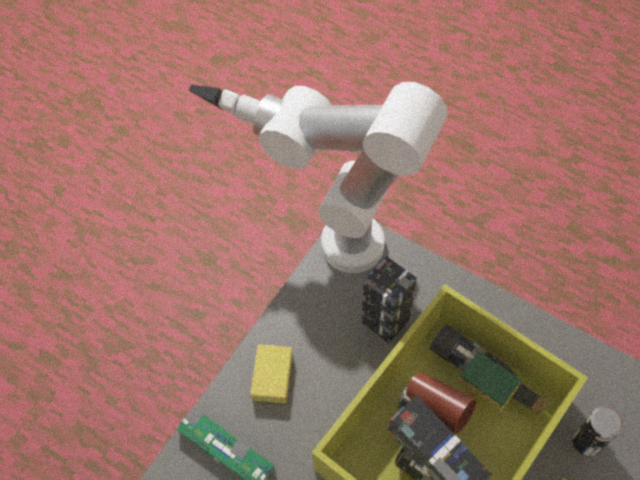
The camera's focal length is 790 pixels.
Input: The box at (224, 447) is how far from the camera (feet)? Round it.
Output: 5 ft
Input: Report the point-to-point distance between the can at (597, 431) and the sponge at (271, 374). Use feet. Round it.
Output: 2 ft
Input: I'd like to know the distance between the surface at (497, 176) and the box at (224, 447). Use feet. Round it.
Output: 5 ft
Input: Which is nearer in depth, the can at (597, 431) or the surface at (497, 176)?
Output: the can at (597, 431)
